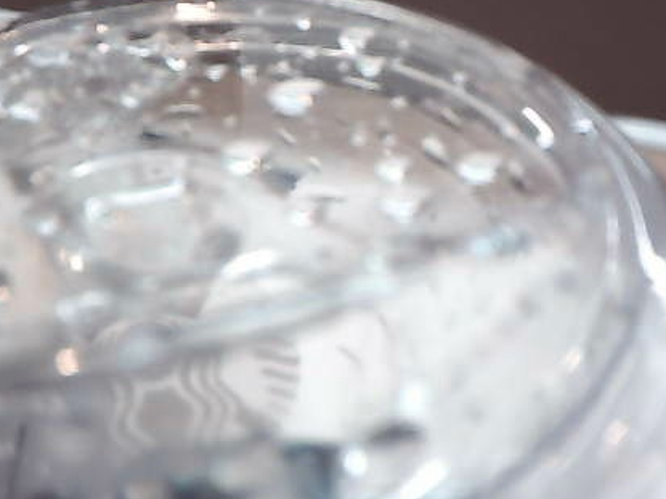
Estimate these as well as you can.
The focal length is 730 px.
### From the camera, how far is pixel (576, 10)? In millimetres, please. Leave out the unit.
445

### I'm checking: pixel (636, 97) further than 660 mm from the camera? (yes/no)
no

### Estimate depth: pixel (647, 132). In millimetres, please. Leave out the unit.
492

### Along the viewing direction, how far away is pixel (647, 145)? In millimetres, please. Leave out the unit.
479

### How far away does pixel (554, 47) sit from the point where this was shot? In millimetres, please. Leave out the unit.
467

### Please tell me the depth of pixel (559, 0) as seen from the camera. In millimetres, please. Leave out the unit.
447

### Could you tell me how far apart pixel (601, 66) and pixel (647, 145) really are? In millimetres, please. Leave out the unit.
61

